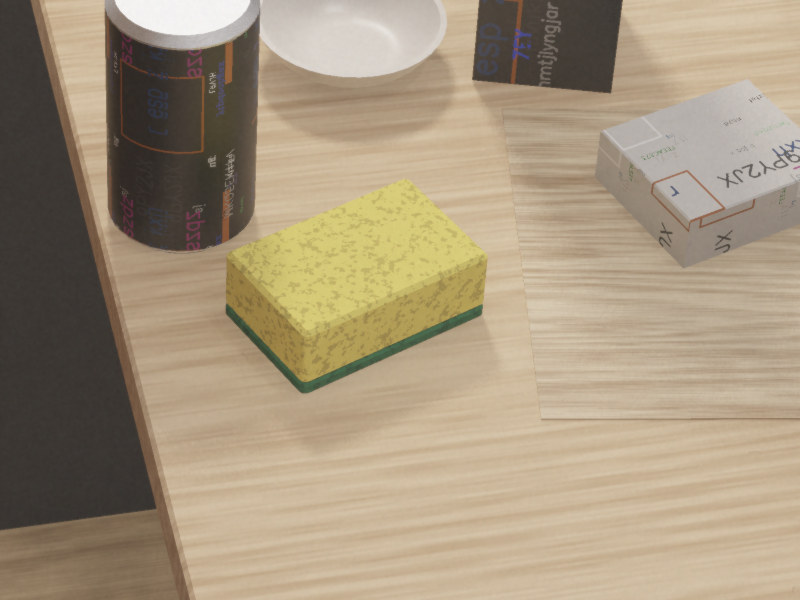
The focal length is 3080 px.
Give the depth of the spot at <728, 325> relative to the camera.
Approx. 4.4 feet.
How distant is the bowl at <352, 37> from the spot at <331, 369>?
Approx. 0.8 feet.
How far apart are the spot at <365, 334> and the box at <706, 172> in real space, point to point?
Approx. 0.6 feet.
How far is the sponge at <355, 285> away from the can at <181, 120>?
Approx. 0.3 feet.
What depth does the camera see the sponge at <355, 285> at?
Approx. 4.3 feet.
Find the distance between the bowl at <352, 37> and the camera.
Approx. 4.9 feet.
